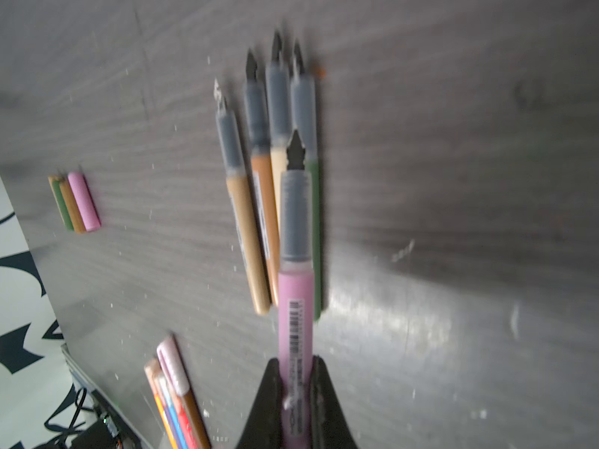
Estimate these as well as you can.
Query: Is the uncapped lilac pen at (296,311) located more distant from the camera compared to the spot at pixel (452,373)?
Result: no
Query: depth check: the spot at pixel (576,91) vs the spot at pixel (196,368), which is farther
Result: the spot at pixel (196,368)
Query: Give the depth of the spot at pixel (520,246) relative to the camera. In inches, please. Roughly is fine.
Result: around 3 inches
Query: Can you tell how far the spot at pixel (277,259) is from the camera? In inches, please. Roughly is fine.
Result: around 5 inches
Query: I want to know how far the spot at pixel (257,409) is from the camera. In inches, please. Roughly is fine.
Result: around 3 inches
